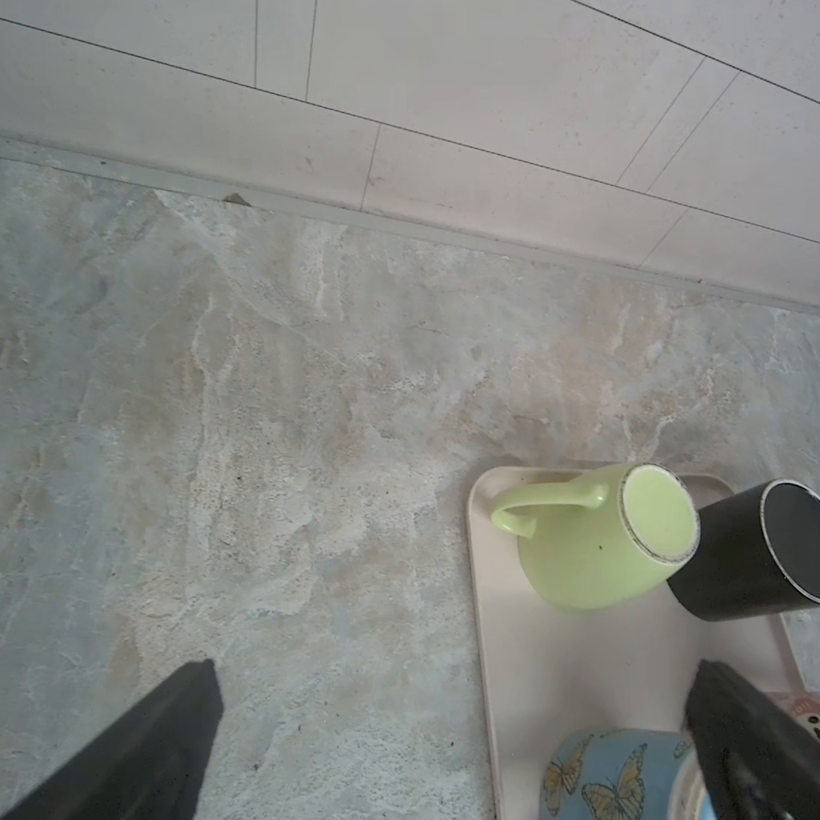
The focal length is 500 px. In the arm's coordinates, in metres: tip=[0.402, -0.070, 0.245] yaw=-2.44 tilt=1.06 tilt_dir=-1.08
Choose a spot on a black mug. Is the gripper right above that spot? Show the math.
Black mug: at (772, 554)
Where the gripper would land: (312, 709)
Gap right in the image ≈ 0.273 m
Gap up in the image ≈ 0.080 m
Image right, in the arm's axes = (cos(yaw), sin(yaw)) = (cos(-2.44), sin(-2.44)) = (-0.764, -0.645)
Image up, in the arm's axes = (-sin(yaw), cos(yaw)) = (0.645, -0.764)
Move = gap right × image right + gap up × image up = 0.273 × (-0.764, -0.645) + 0.080 × (0.645, -0.764) = (-0.157, -0.237) m
New position = tip + move = (0.402, -0.070) + (-0.157, -0.237) = (0.245, -0.307) m
Distance to move = √((-0.157)² + (-0.237)²) = 0.284 m
Lined up (within 0.02 m)? 0.284 ≥ 0.02, so no
